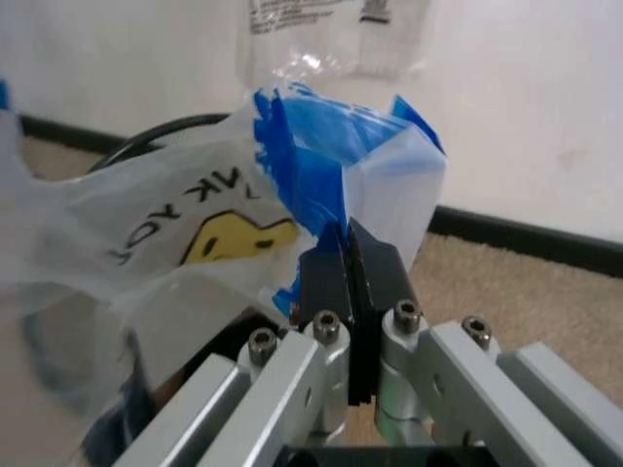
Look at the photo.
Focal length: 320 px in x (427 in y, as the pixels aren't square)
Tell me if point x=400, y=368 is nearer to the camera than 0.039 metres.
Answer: Nope.
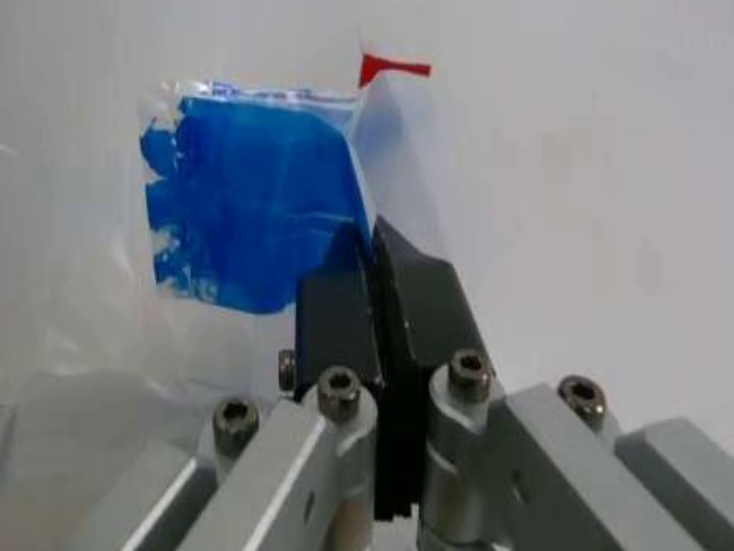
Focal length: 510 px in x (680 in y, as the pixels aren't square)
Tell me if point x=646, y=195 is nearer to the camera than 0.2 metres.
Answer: Nope.
